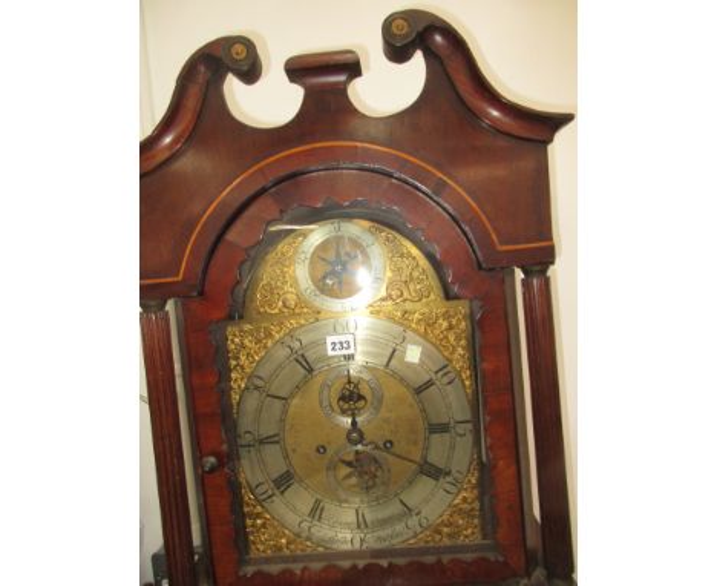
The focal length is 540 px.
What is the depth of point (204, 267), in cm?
68.7
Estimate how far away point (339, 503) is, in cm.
71.6
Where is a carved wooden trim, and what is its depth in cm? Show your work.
Location: (547, 425)
Opposite edges: (535, 269), (559, 579)
Size in pixels = √((559 − 535)² + (579 − 269)²) = 311 px
Actual size ≈ 38.5 cm
Depth = focal length × actual size / size in pixels = 540 × 38.5 / 311 = 66.8 cm
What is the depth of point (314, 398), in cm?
71.4
